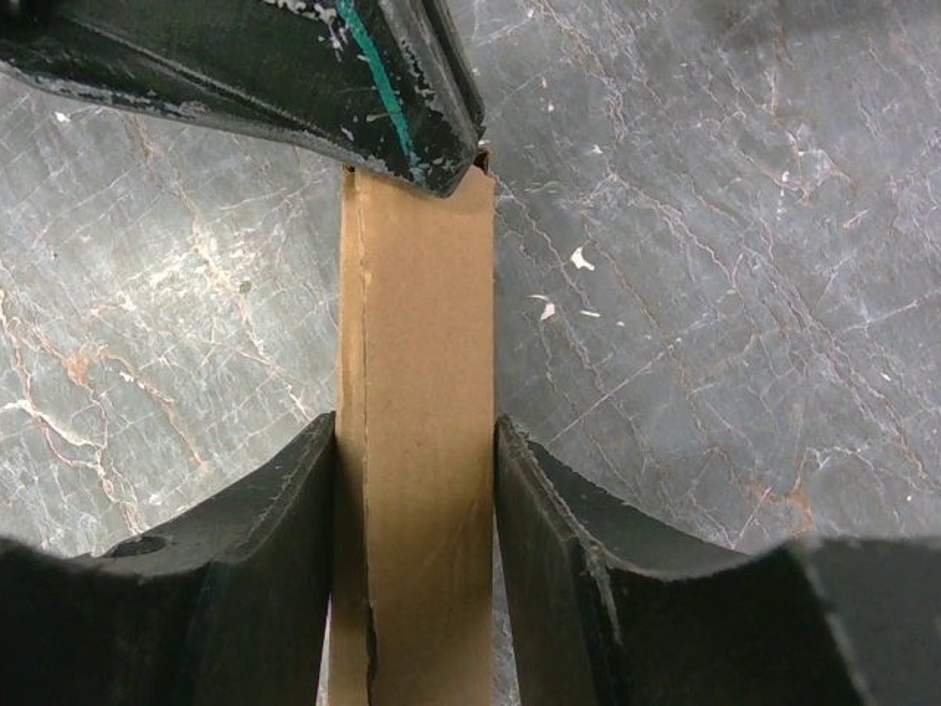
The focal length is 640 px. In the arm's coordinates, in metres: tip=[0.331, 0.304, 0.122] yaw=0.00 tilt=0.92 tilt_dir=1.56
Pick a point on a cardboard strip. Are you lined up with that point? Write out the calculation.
Cardboard strip: pixel (410, 599)
Spot straight below the gripper: (416, 426)
Gap right in the image ≈ -0.001 m
Gap up in the image ≈ -0.031 m
Image right, in the arm's axes = (cos(yaw), sin(yaw)) = (cos(0.00), sin(0.00)) = (1.000, 0.000)
Image up, in the arm's axes = (-sin(yaw), cos(yaw)) = (0.000, 1.000)
Move = gap right × image right + gap up × image up = -0.001 × (1.000, 0.000) + (-0.031) × (0.000, 1.000) = (-0.001, -0.031) m
Goal = tip + move = (0.331, 0.304) + (-0.001, -0.031) = (0.330, 0.273) m
Length of the move = √((-0.001)² + (-0.031)²) = 0.031 m
Lined up (within 0.02 m)? 0.031 ≥ 0.02, so no
